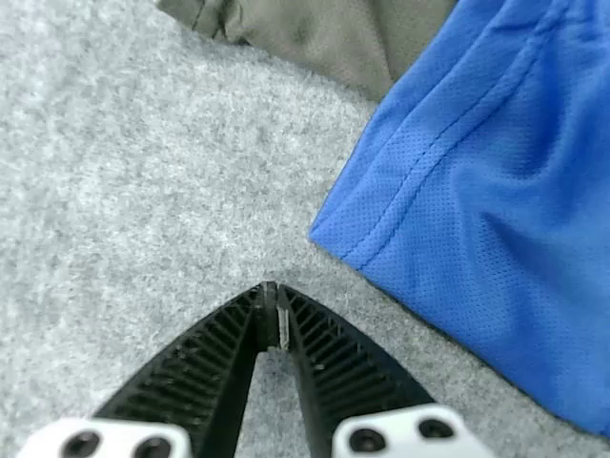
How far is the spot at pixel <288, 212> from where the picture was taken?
13.8 centimetres
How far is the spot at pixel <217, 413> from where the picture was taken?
8.3 centimetres
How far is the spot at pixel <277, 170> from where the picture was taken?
13.9 centimetres
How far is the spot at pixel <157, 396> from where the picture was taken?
8.6 centimetres
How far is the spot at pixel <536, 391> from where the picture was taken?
13.1 centimetres
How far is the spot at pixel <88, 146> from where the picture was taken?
14.1 centimetres
